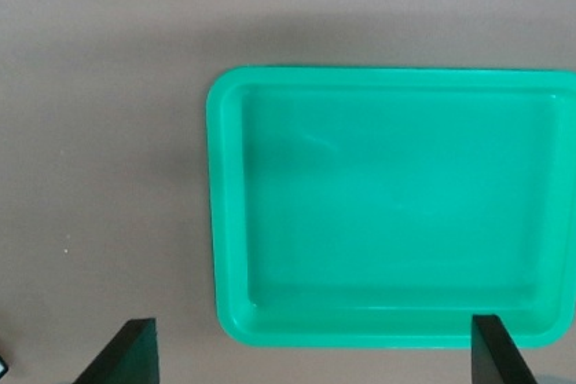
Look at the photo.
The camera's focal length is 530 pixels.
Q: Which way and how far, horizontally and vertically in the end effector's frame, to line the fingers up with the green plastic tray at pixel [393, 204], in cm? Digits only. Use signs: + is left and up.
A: (-5.4, -4.5)
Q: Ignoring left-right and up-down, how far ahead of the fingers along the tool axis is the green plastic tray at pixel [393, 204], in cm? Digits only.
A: 32.5
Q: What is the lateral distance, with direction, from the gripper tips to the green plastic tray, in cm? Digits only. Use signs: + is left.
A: -5.4
